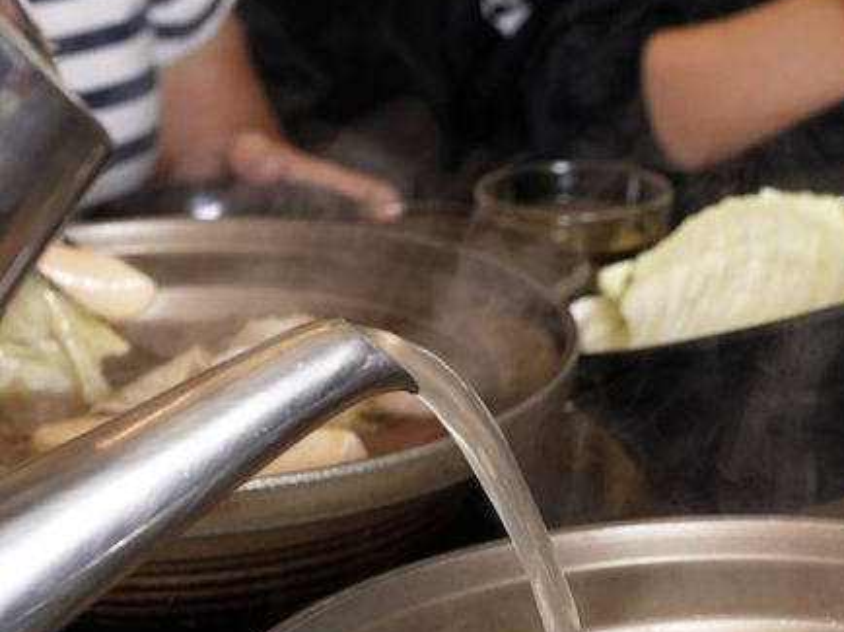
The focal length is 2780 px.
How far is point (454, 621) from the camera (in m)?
0.702
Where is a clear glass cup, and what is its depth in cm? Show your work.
Position in the image: (578, 207)
Endpoints: (475, 195), (669, 214)
Size in the image = √((669 - 475)² + (214 - 195)²) = 195 px
Real size ≈ 7.3 cm
Distance = focal length × real size / size in the image = 2780 × 7.3 / 195 = 104.1 cm
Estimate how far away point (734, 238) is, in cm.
98.9
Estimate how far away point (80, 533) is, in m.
0.547
